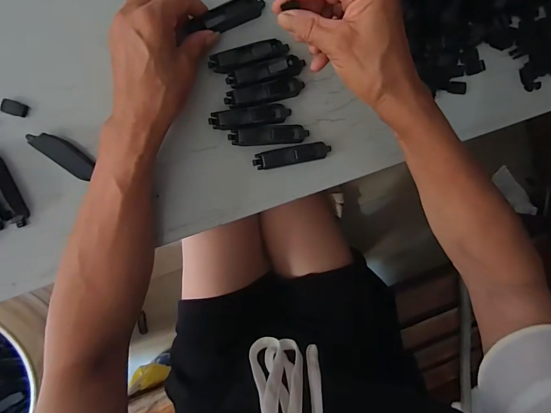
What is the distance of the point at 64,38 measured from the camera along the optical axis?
1.091 ft

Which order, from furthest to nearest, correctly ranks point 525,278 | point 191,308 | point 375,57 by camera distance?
point 191,308 → point 525,278 → point 375,57

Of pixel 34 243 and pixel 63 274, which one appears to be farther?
pixel 34 243

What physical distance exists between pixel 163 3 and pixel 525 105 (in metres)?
0.361

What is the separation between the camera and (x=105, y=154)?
0.295 meters

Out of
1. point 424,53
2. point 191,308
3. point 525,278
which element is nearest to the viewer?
point 525,278

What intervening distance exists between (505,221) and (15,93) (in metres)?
0.444

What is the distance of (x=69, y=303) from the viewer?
0.305 metres

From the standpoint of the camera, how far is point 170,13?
26.5 cm

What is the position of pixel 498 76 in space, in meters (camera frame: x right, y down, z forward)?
(0.233, -0.136, 0.348)

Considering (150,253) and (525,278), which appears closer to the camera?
(525,278)

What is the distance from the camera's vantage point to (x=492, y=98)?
13.69 inches

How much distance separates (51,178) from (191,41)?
0.603 feet

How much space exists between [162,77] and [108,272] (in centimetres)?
16.6

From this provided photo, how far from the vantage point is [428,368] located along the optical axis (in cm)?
56.7

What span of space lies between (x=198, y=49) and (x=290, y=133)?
112 millimetres

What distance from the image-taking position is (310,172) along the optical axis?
0.347 metres

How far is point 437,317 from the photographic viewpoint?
1.979 ft

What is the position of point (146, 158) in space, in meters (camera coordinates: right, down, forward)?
(-0.105, -0.040, 0.293)

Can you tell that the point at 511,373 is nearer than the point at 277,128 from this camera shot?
Yes

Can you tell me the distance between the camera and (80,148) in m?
0.344

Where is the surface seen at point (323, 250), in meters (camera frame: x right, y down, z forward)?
(0.067, 0.059, 0.489)

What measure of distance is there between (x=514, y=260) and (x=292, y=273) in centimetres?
27.1
